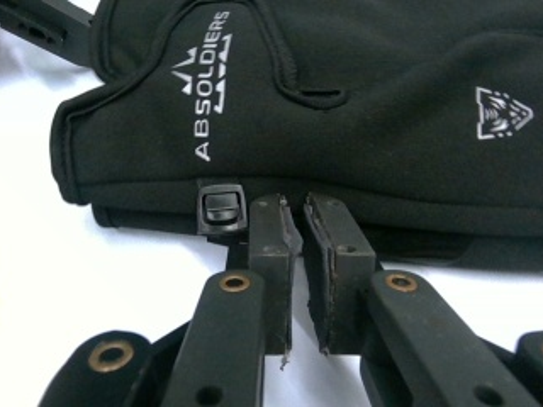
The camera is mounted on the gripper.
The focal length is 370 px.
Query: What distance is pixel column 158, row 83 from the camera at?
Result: 12.1cm.
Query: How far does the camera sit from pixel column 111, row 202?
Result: 11.3cm.
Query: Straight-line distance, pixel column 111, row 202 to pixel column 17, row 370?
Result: 6.6cm.
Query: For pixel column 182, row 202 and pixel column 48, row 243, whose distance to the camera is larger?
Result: Pixel column 48, row 243.
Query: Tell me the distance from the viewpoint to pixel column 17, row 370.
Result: 11.9cm.
